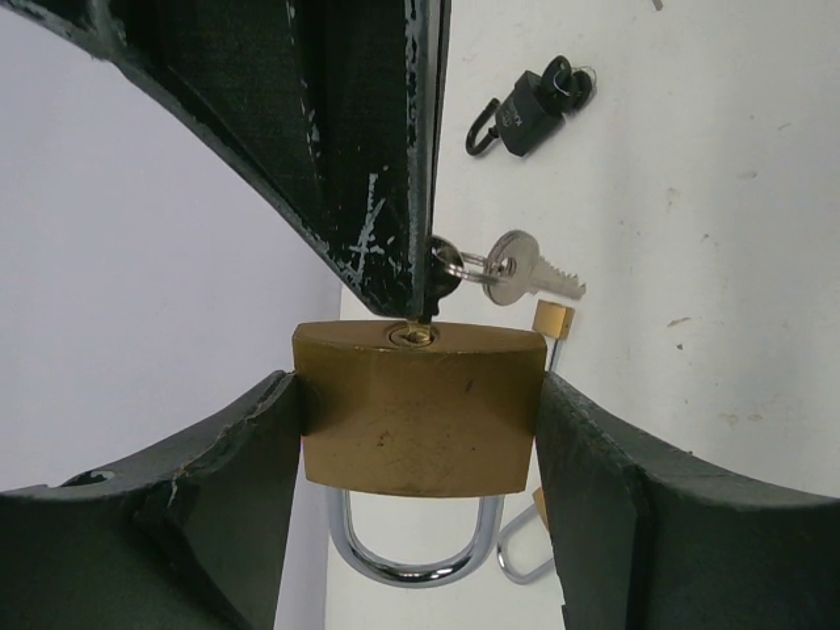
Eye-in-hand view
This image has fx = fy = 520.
Prompt: Would the brass padlock seen at (424, 410) have a bigger row number than the black padlock seen at (529, 114) in an image array where row 0 is the top?
Response: Yes.

Prompt: Of the statements the brass padlock seen at (424, 410) is nearer or the black padlock seen at (529, 114) is nearer, regarding closeness to the lens, which one holds?
Response: The brass padlock is nearer.

